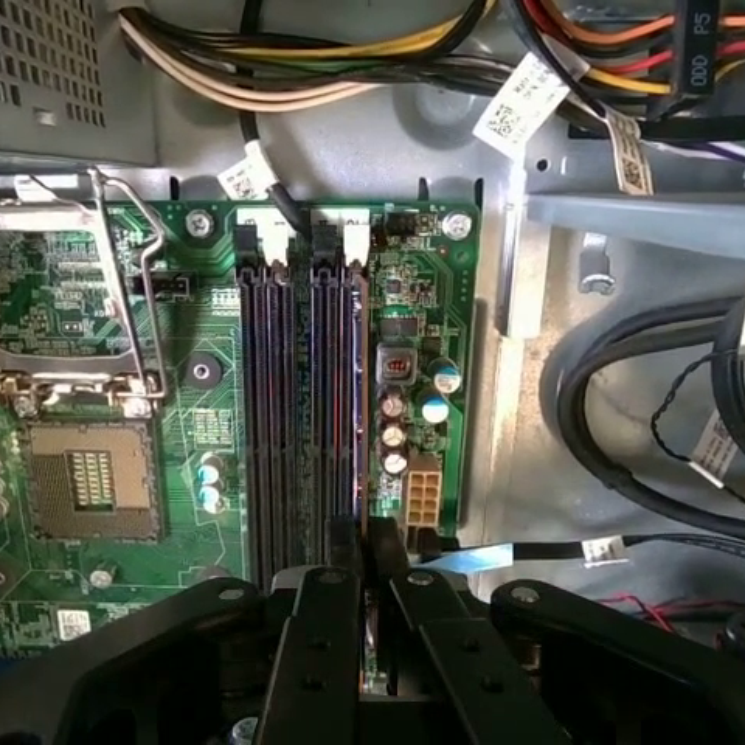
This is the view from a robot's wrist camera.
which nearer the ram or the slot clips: slot clips
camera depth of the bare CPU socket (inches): 8
